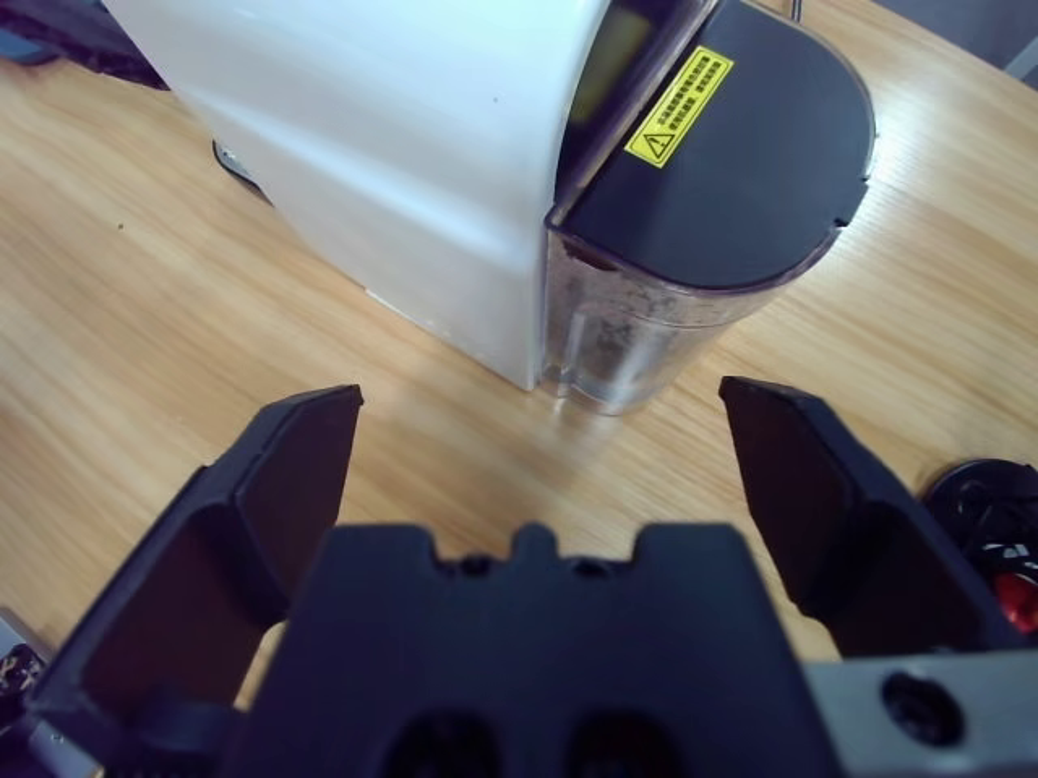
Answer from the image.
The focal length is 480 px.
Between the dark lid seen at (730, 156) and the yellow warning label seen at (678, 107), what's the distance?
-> 2.1 cm
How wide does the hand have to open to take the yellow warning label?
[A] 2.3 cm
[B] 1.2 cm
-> [B]
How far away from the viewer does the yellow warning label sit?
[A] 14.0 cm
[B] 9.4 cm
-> [A]
